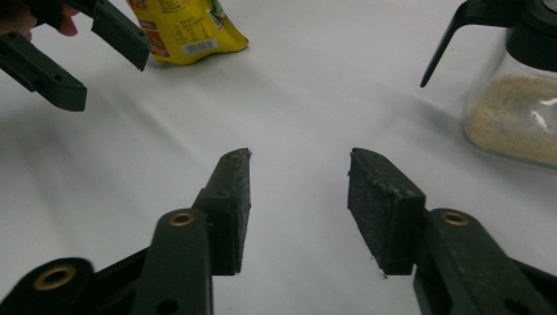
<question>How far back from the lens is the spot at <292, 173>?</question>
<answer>197mm.</answer>
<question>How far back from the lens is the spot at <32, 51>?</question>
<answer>136mm.</answer>
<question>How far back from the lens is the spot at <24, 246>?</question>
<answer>201mm.</answer>
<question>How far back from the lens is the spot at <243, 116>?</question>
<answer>238mm.</answer>
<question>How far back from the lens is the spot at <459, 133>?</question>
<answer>193mm.</answer>
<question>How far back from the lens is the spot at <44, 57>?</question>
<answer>138mm.</answer>
